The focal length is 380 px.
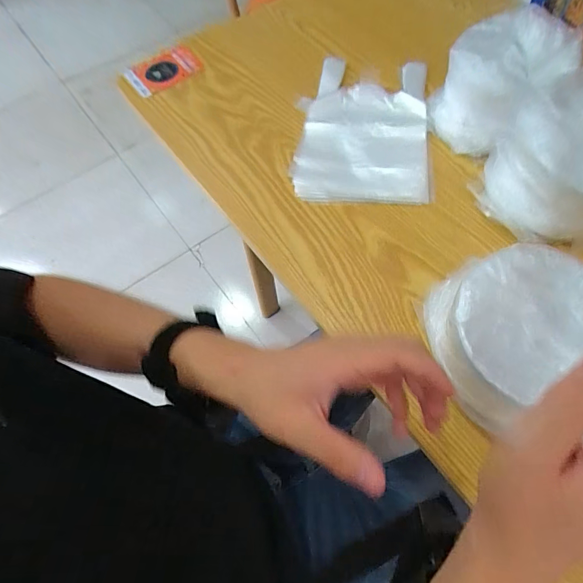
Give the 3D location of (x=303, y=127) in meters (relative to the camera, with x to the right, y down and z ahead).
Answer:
(0.022, -0.220, 0.529)

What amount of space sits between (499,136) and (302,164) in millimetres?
237

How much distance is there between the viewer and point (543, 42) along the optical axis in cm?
42.0

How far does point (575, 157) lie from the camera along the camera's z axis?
32.1cm

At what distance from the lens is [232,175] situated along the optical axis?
509mm

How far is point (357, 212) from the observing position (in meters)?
0.457

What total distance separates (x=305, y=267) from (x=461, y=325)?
19.3cm

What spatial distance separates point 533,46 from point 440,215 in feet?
0.739

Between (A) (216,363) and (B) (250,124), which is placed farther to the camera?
(B) (250,124)

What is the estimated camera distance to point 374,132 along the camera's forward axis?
0.515 metres

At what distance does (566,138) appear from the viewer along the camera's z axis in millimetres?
326

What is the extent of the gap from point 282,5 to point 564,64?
0.513m

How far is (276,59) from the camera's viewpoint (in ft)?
2.044

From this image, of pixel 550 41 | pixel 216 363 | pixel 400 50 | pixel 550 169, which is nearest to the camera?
pixel 216 363

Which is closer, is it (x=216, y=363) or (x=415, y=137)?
(x=216, y=363)

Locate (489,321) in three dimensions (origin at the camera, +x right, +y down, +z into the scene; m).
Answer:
(0.157, 0.024, 0.277)

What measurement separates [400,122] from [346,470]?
46.6 centimetres

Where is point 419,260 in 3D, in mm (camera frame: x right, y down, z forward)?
(146, -33, 408)

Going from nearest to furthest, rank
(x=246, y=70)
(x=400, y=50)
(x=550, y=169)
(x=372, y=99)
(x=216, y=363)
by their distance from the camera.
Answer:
(x=216, y=363) < (x=550, y=169) < (x=372, y=99) < (x=246, y=70) < (x=400, y=50)

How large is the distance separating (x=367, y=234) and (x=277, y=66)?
1.157 ft

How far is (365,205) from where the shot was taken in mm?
459

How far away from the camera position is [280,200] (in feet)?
1.582

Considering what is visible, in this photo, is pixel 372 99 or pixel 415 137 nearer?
pixel 415 137
